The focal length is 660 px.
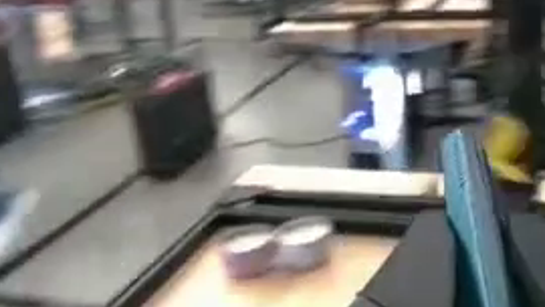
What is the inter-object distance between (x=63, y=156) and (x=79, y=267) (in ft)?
4.531

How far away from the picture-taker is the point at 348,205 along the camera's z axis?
0.866 metres

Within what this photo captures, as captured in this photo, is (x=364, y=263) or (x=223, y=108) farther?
(x=223, y=108)

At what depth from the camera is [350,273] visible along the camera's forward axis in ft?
2.417

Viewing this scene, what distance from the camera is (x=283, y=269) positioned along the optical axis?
76.5 cm

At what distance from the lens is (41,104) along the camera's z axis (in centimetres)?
485.2

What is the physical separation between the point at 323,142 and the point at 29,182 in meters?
1.576

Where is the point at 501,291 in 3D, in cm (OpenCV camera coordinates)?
(3.1, 1.9, 8.5)

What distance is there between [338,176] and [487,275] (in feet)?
2.998

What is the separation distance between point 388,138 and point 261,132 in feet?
3.964

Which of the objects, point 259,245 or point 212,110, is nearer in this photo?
point 259,245

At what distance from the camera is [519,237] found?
0.091 meters

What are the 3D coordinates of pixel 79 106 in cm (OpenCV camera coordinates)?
(-130.5, -33.8, 495.4)

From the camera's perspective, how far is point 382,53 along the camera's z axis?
2.446 metres

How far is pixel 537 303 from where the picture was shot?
0.262 feet

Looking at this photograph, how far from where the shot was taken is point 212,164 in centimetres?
368.4

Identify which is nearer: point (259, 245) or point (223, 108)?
point (259, 245)

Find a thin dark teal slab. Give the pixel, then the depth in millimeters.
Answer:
(471,287), 89 millimeters
